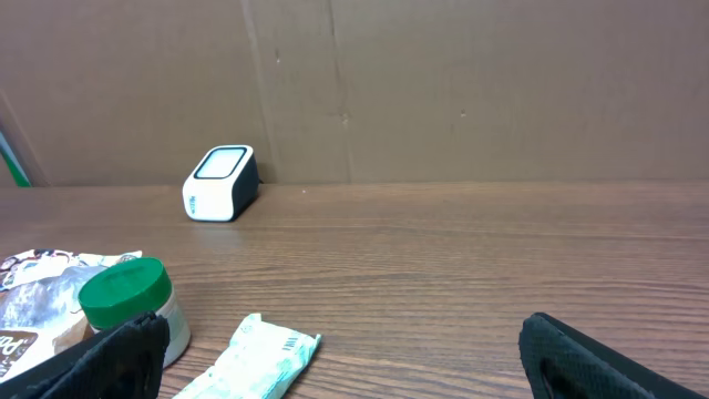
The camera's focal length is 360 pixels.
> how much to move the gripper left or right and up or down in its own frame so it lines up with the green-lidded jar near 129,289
You'd move 18.4 cm to the left and 12.0 cm down.
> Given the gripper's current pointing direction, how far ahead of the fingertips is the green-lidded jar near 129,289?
16.3 cm more.
